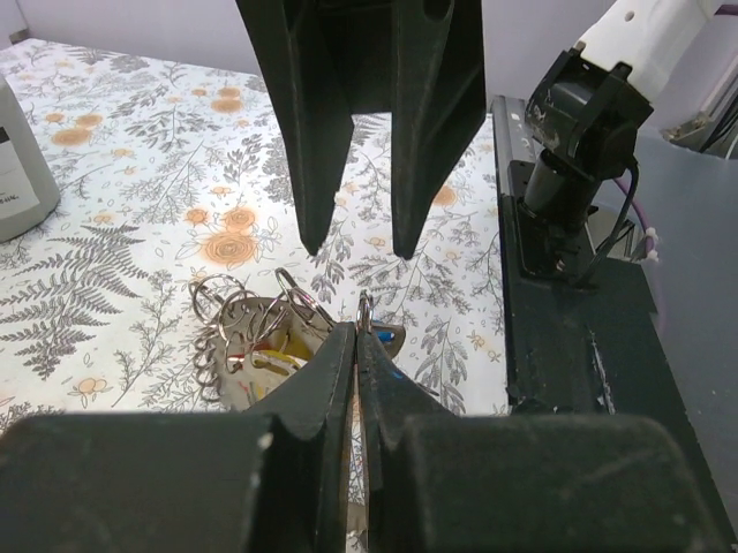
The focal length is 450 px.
Would you say pixel <39, 255> is behind pixel <39, 368>, depth-wise, from the camera's view? Return a boolean.

true

Find the distance between pixel <605, 174> and pixel <39, 368>.

about 45.1 centimeters

At what distance from the camera does pixel <605, 174> appear?

about 38.1 centimeters

Which sits closer to the camera, pixel <418, 173> or pixel <276, 237>, in this frame?

pixel <418, 173>

